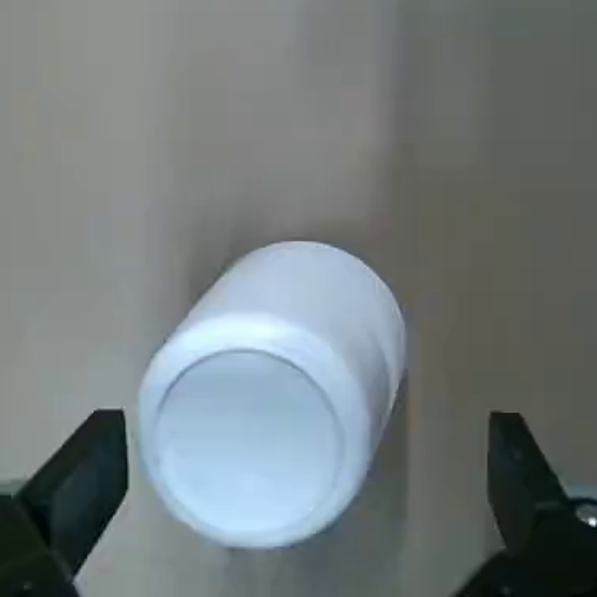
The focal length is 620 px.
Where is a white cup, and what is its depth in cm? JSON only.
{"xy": [269, 394], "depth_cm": 13.5}
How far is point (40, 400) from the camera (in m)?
0.229
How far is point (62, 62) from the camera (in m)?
0.220
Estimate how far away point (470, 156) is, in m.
0.211
